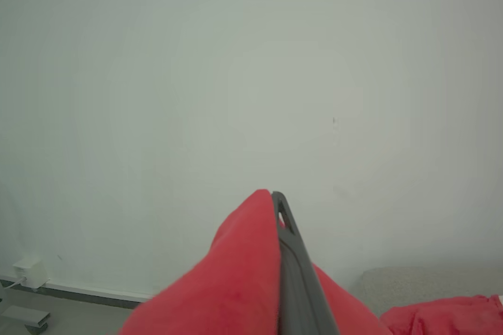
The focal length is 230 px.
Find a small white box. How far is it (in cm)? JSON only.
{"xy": [29, 268], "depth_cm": 73.7}
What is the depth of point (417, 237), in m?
0.526
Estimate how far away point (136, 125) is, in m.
0.550
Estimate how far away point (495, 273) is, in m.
0.361
